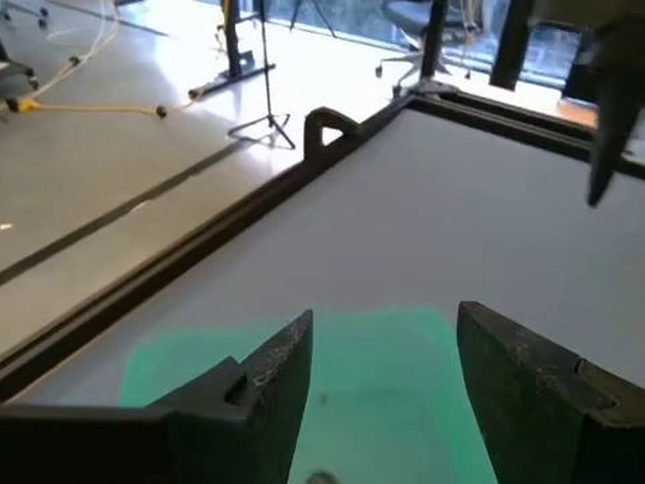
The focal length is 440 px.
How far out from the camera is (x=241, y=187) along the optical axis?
195.6cm

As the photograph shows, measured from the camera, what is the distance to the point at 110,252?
1625mm

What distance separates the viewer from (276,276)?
0.376m

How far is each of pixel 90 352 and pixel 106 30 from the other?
401.3cm

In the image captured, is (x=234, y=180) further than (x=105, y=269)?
Yes

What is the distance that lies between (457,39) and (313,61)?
1.105 m

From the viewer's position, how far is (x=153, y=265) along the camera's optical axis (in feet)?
1.197

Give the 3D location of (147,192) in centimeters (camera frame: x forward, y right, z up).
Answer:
(191.0, -76.0, 21.3)

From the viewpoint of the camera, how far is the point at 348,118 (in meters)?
0.535

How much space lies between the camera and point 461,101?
2.097 feet

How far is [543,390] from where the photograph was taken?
68mm

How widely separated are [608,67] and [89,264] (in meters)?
1.693

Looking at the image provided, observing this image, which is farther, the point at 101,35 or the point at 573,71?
the point at 101,35

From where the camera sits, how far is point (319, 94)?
270.5 cm

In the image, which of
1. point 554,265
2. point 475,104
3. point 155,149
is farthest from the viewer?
point 155,149

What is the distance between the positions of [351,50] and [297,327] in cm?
350.4

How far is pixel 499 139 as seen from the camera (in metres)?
0.565

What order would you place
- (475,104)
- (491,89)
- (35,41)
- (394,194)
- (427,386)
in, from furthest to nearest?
1. (35,41)
2. (491,89)
3. (475,104)
4. (394,194)
5. (427,386)

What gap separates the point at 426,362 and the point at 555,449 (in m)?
0.221

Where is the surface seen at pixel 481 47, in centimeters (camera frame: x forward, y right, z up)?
(243.7, 90.4, 110.2)

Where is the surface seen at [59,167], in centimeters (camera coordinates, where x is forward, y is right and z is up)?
(204.8, -121.9, 34.7)

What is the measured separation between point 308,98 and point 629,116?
259.2cm

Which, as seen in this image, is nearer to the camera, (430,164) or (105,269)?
(430,164)
